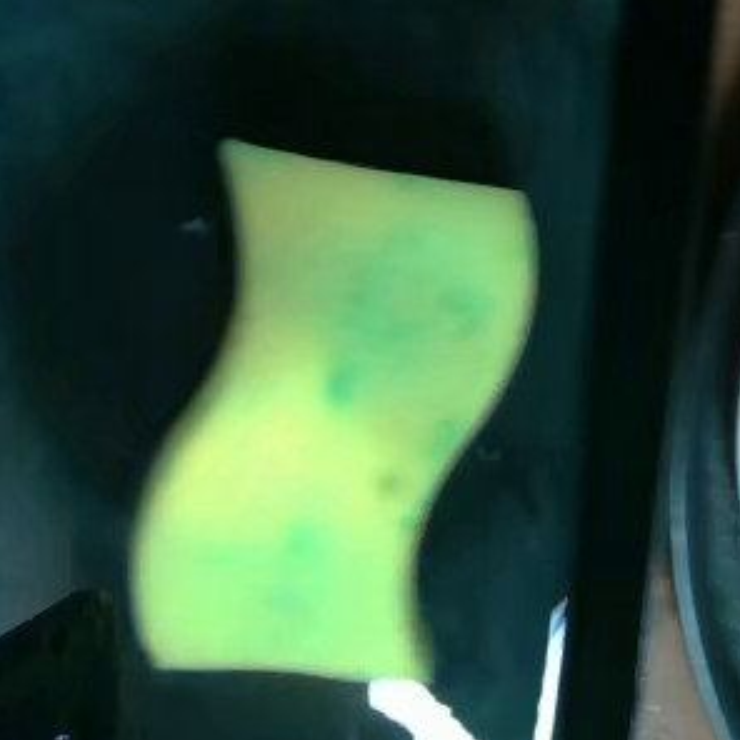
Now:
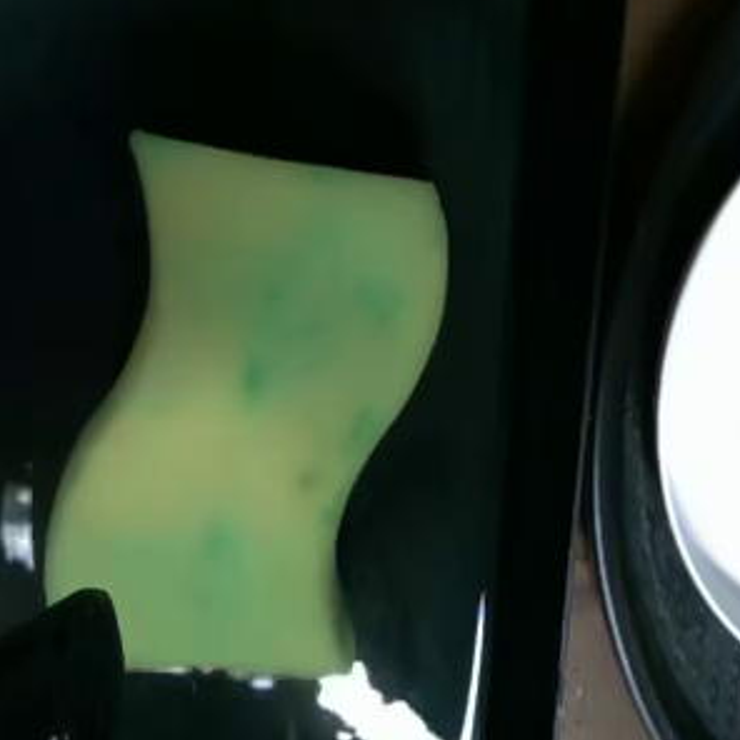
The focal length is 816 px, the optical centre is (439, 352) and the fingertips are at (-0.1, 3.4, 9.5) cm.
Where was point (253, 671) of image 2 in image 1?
[328, 672]
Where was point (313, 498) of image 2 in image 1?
[394, 503]
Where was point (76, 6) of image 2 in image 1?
[172, 20]
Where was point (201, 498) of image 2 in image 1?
[282, 500]
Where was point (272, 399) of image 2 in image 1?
[357, 402]
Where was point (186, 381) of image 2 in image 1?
[270, 382]
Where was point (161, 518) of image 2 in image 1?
[242, 519]
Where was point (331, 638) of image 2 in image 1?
[409, 643]
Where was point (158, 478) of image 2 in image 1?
[241, 479]
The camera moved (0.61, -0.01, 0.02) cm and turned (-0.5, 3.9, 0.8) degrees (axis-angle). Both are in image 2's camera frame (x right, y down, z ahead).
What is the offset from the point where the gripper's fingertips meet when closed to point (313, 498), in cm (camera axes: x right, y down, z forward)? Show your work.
Match in image 1: (394, 503)
Lens distortion: small
Corrected for the turn = (394, 503) rotated by (0.5, -3.9, -0.8) degrees = (340, 498)
Shift in x = 340 - 313 = 27 px
Pixels from centre = 340 - 439 = -99 px
Depth = (focal length · move right - pixels from centre · move ahead) / shift = (816 · 0.61 - (-99) · 0.02) / 27 = (497.76 - (-1.98)) / 27 = 499.74 / 27 = 18.5 cm
Right of the camera = (x - centre x) · depth / focal length = (313 - 439) · 18.5 / 816 = -2.9 cm
Down from the camera = (y - centre y) · depth / focal length = (498 - 352) · 18.5 / 816 = 3.3 cm
From the fingertips = (right, down, depth) - fingertips = (-2.9, 3.3, 18.5) - (-0.1, 3.4, 9.5) = (-2.8, -0.1, 9.0) cm
Would the fingertips close on that exact spot? no
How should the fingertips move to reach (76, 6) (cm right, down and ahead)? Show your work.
Match in image 1: (172, 20)
Lens distortion: small, but there's too little parallax to triangulate reliably
Estimated depth ≈ 18.4 cm
Right of the camera ≈ -8.3 cm
Down from the camera ≈ -7.9 cm
From the fingertips = (right, down, depth) - fingertips = (-8.3, -7.9, 18.4) - (-0.1, 3.4, 9.5) = (-8.2, -11.3, 8.9) cm
Would the fingertips close on that exact spot? no
